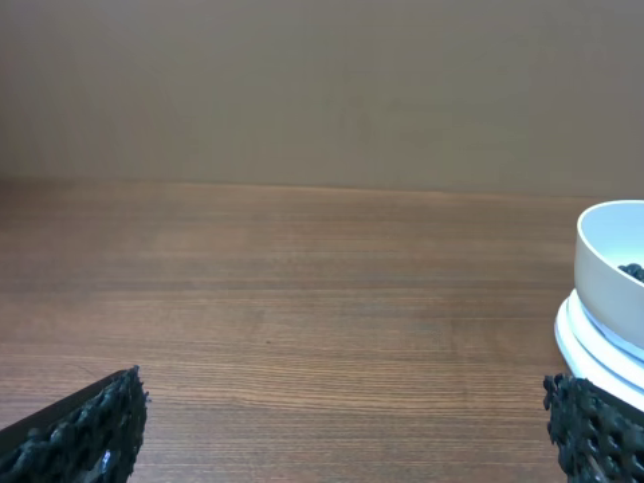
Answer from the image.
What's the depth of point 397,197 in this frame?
Approximately 58.8cm
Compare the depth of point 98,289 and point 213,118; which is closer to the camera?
Point 98,289
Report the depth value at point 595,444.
Approximately 7.9cm
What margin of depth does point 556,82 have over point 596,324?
Approximately 24.1cm
